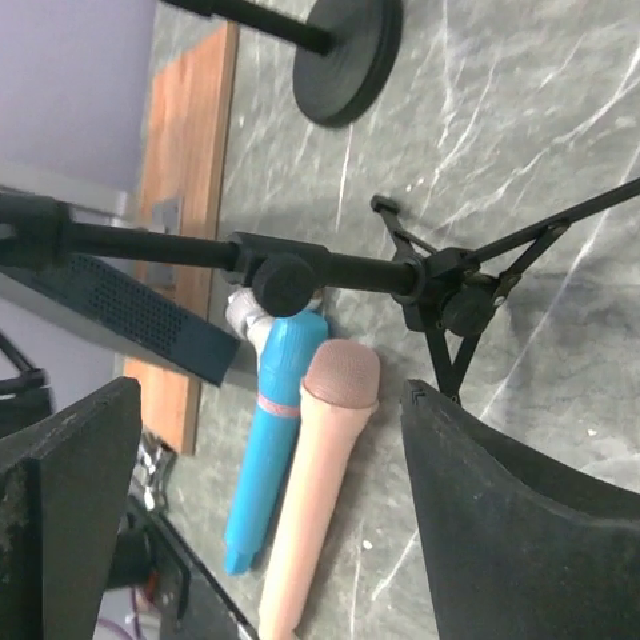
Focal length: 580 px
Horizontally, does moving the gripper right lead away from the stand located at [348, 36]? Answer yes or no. No
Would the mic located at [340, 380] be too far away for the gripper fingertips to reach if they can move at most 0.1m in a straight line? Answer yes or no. Yes
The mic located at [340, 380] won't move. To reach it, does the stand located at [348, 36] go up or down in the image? down
